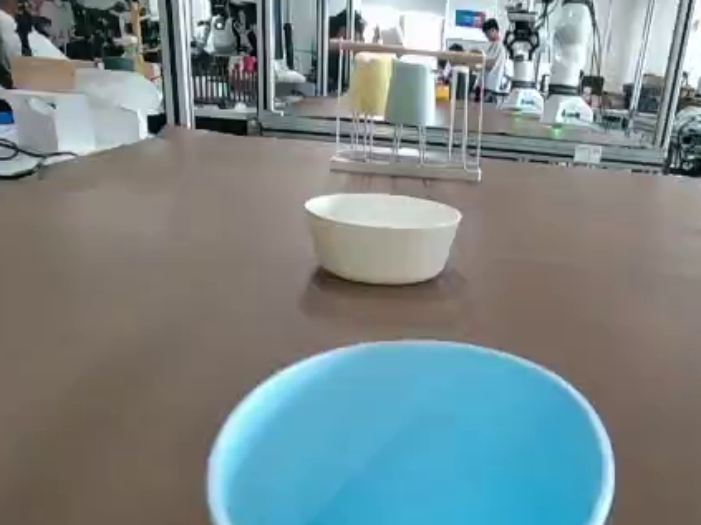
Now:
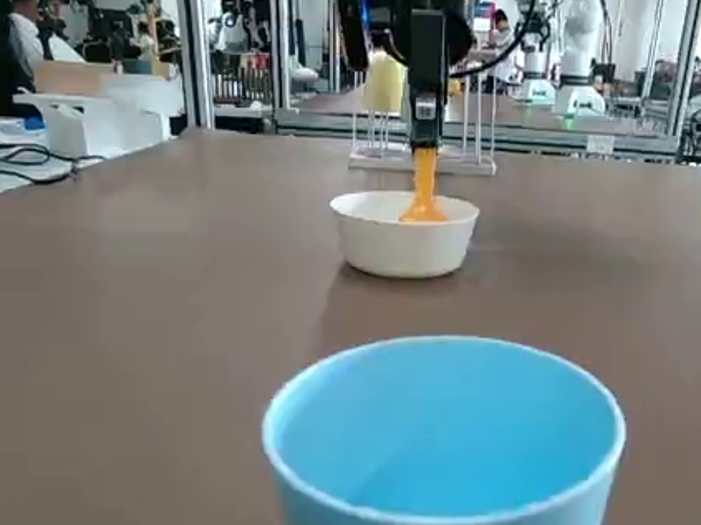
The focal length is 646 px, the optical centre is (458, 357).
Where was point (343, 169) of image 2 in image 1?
[325, 172]
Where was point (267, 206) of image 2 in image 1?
[242, 207]
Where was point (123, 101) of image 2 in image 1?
[99, 98]
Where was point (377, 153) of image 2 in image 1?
[360, 156]
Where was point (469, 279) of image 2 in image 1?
[451, 284]
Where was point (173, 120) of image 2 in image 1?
[151, 118]
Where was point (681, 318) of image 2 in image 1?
[672, 332]
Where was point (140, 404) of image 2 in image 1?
[79, 419]
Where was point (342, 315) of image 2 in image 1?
[312, 323]
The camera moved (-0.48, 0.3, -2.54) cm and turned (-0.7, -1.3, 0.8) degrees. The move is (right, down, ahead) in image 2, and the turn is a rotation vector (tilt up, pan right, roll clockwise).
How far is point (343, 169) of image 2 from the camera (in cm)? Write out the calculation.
Same point in image 1: (325, 172)
Lens distortion: small
With the camera's turn undone = (325, 172) rotated by (0.7, 1.3, -0.8) degrees = (337, 166)
Parallax in x = 337 - 343 = -6 px, too small to triangulate
Depth ≈ 95.6 cm
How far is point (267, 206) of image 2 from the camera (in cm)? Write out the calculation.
Same point in image 1: (242, 207)
Lens distortion: small
With the camera's turn undone = (242, 207) rotated by (0.7, 1.3, -0.8) degrees = (255, 203)
Parallax in x = 255 - 267 = -12 px
Pixels from centre = 255 - 458 = -203 px
Depth = (focal length × move right - pixels from centre × move ahead) / parallax = (646 × (-0.48) - (-203) × (-2.54)) / (-12) = (-310.08 - 515.62) / (-12) = -825.7 / (-12) = 68.8 cm
